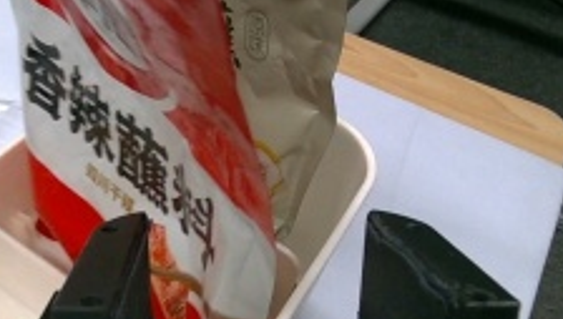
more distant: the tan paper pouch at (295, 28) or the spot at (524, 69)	The spot at (524, 69)
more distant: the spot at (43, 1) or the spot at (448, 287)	The spot at (43, 1)
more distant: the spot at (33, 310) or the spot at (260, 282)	The spot at (33, 310)
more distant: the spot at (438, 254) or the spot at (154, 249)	The spot at (154, 249)
